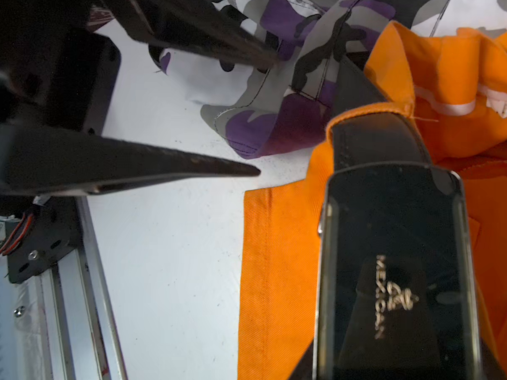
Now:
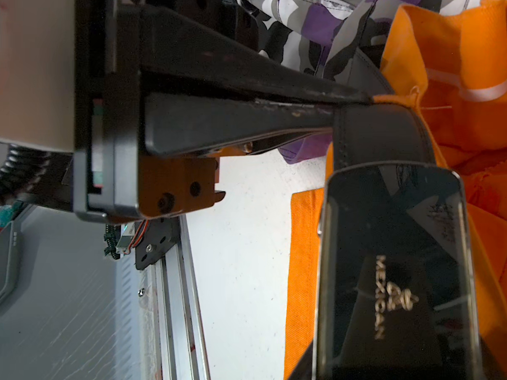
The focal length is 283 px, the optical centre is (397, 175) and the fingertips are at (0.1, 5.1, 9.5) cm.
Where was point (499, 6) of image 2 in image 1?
[476, 38]
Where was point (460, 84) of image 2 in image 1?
[433, 99]
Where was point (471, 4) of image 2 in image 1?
[442, 28]
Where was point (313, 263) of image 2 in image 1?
[270, 264]
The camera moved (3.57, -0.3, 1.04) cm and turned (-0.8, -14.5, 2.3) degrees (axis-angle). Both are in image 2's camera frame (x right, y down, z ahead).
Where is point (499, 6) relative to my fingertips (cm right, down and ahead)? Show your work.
In image 1: (476, 38)
Lens distortion: small
Corrected for the turn = (476, 38) rotated by (0.8, 14.5, -2.3) degrees = (555, 13)
Shift in x = 555 − 499 = 56 px
Pixels from centre = 555 − 397 = 158 px
Depth = (focal length × move right − pixels from centre × move ahead) ÷ shift = (283 × 3.57 − 158 × 1.04) ÷ 56 = (1010.31 − 164.32) ÷ 56 = 845.99 ÷ 56 = 15.1 cm
Right of the camera ≈ 5.5 cm
Down from the camera ≈ -8.5 cm
Offset = (right, down, depth) − fingertips = (5.5, -8.5, 15.1) − (0.1, 5.1, 9.5) = (5.4, -13.6, 5.6) cm
Between the fingers? no
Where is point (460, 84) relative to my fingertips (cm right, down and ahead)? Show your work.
In image 1: (433, 99)
Lens distortion: small
Corrected for the turn = (433, 99) rotated by (0.8, 14.5, -2.3) degrees = (507, 87)
Shift in x = 507 − 460 = 47 px
Pixels from centre = 507 − 397 = 110 px
Depth = (focal length × move right − pixels from centre × move ahead) ÷ shift = (283 × 3.57 − 110 × 1.04) ÷ 47 = (1010.31 − 114.4) ÷ 47 = 895.91 ÷ 47 = 19.1 cm
Right of the camera ≈ 4.2 cm
Down from the camera ≈ -5.7 cm
Offset = (right, down, depth) − fingertips = (4.2, -5.7, 19.1) − (0.1, 5.1, 9.5) = (4.1, -10.8, 9.6) cm
Between the fingers? no
